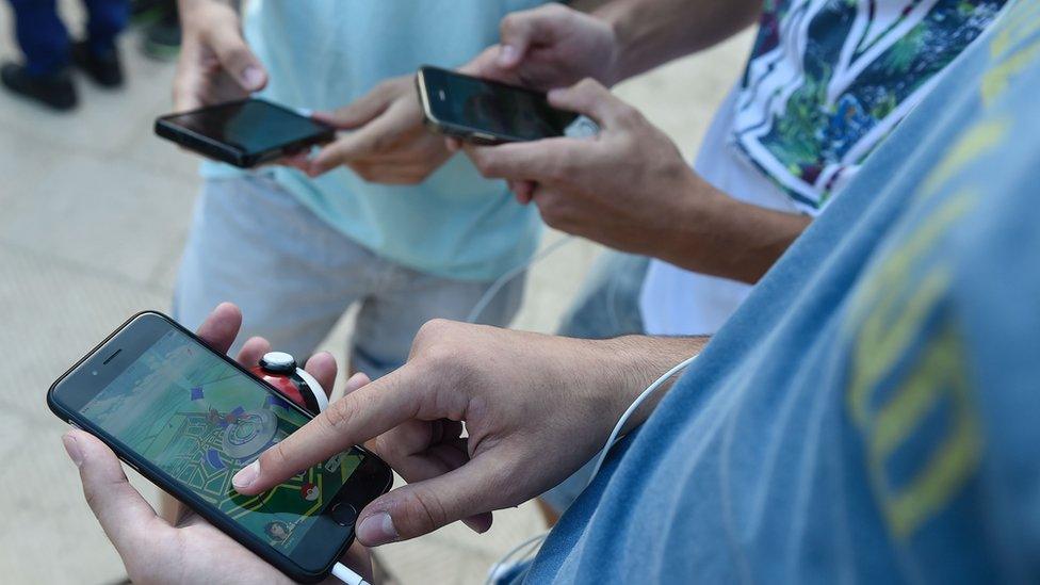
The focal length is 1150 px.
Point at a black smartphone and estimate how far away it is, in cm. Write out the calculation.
Location: (213, 442)
Edge pixels: (85, 356), (351, 535)
Size in the image = √((351 − 85)² + (535 − 356)²) = 321 px
True size ≈ 12.2 cm
Depth = focal length × true size ÷ size in the image = 1150 × 12.2 ÷ 321 = 43.7 cm
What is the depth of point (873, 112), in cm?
50.6
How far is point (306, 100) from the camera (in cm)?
64.4
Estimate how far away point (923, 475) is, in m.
0.240
